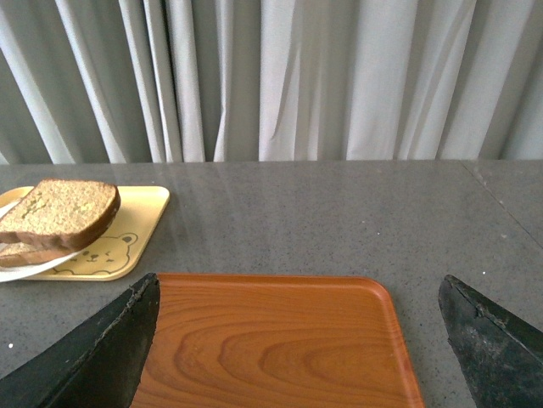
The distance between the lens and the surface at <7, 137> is 72.0 cm.
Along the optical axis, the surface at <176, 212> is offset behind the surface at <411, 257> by 10.1 cm.
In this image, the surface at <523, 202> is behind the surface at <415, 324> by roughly 20.0 cm.
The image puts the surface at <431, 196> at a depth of 58.8 cm.
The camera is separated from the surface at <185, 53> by 58.6 cm.
